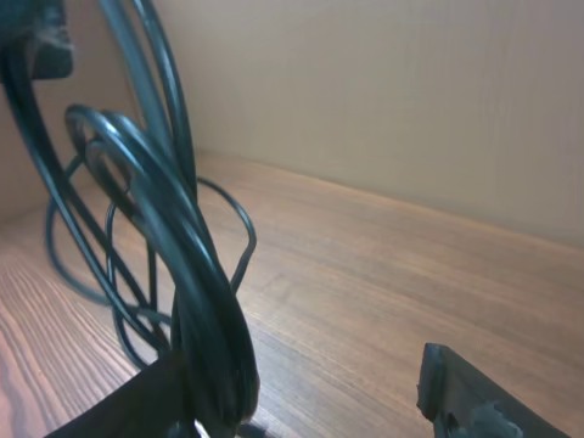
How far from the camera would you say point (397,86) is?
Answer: ~65.5 centimetres
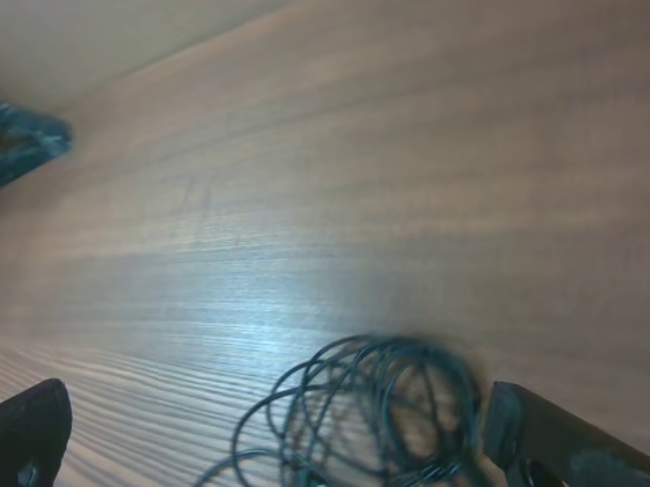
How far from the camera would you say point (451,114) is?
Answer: ~38.9 centimetres
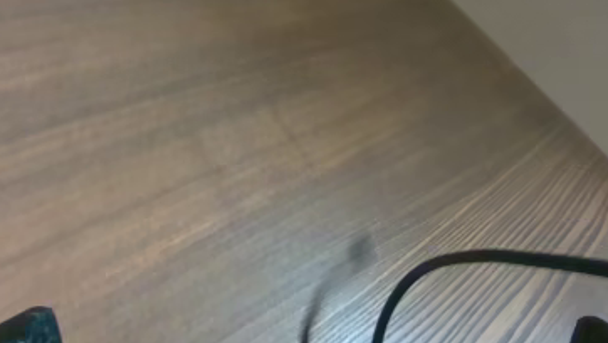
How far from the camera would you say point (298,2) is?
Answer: ~72.4 centimetres
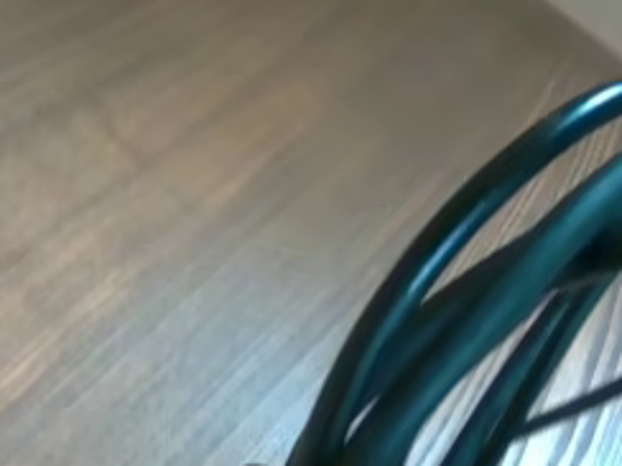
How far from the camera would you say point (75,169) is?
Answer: ~45.6 centimetres
